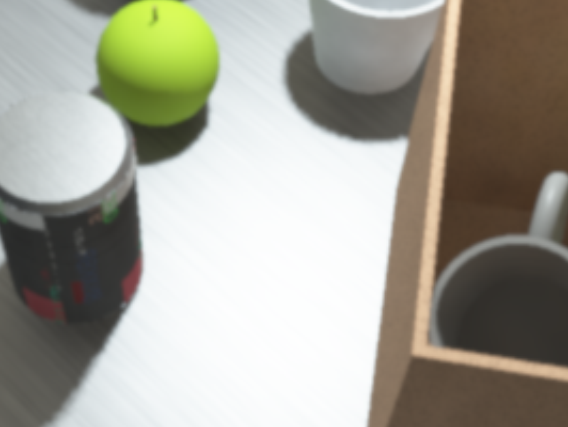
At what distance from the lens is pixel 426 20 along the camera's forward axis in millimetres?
620

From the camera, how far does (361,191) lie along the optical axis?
635mm

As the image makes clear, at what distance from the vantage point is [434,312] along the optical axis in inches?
17.89

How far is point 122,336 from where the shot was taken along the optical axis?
57.0cm

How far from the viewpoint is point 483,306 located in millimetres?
532
